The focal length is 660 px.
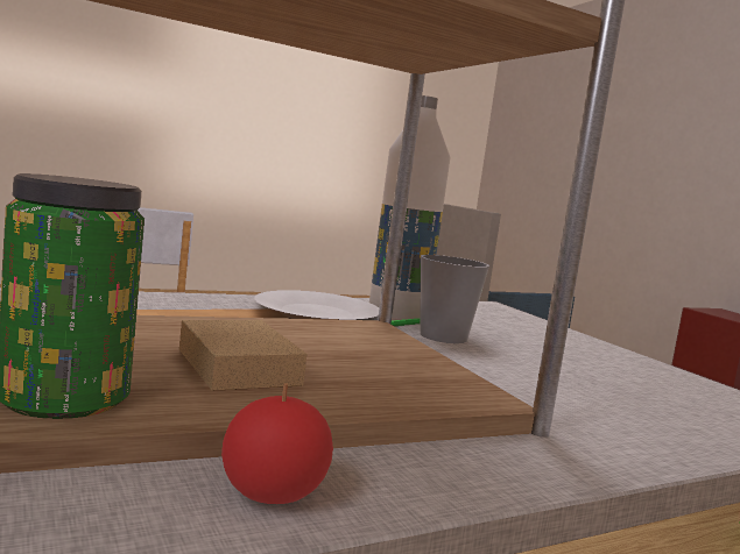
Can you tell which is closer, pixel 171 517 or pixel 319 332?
pixel 171 517

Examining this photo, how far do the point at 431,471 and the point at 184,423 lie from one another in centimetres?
16.7

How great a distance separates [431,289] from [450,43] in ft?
1.057

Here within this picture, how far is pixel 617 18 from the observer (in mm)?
486

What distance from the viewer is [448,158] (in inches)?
35.98

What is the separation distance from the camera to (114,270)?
0.417 meters

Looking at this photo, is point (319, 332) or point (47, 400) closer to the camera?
point (47, 400)

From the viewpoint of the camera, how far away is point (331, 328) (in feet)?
2.431

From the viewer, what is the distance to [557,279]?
1.708ft

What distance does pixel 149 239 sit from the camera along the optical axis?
239.6 centimetres

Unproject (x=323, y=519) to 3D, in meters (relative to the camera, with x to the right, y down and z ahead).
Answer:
(-0.026, 0.135, 0.371)

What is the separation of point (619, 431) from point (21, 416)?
0.463m

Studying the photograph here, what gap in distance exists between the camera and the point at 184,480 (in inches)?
15.68

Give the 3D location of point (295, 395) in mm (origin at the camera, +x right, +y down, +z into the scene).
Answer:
(-57, 91, 513)

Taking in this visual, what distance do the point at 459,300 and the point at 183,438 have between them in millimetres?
450

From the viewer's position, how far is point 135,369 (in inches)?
20.78
